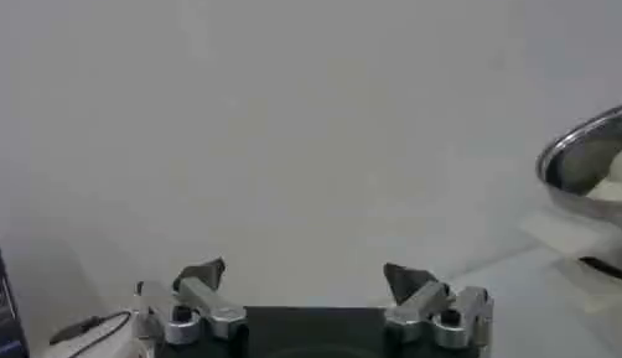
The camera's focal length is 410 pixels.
Give the 3D distance separating the spot at pixel column 587, row 240 and the spot at pixel column 52, row 285. A rough figure will do.
35 inches
What's the camera's distance to the spot at pixel column 362, row 260? A rough figure will do.
29 inches
Tell me the distance from the viewpoint to the spot at pixel column 76, row 317. A rough figure will do.
32 inches
How far is the spot at pixel column 362, row 260 to the spot at pixel column 135, row 200? A rough figure will do.
17 inches
Estimate depth: the spot at pixel column 135, row 200. A rough figure will do.
29 inches
